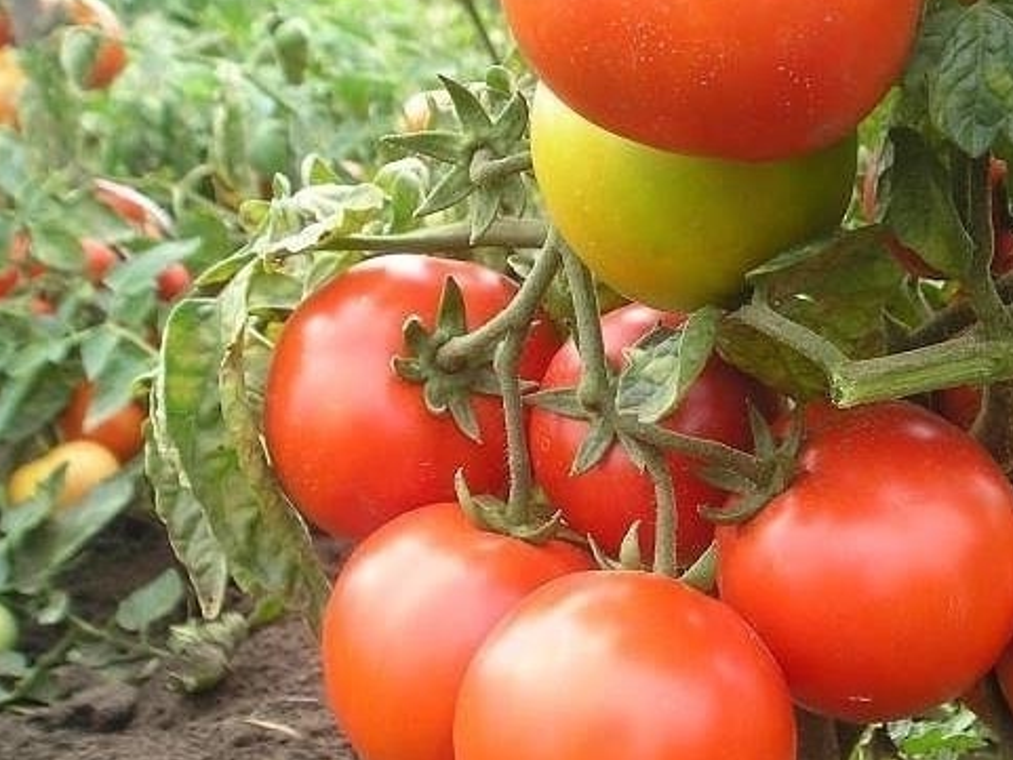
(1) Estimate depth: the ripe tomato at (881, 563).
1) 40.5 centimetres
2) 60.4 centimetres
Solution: 2
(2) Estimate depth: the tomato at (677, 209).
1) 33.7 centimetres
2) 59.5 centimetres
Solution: 2
